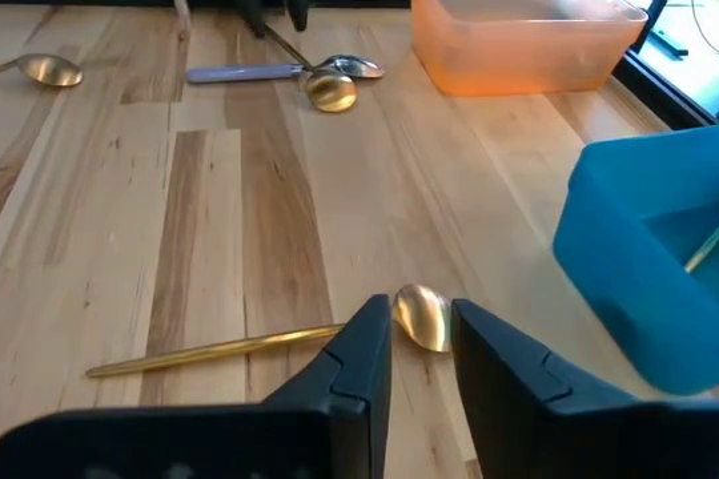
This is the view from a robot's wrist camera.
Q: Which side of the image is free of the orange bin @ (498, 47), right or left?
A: Left.
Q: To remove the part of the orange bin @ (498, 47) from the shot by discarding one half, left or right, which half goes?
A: Right.
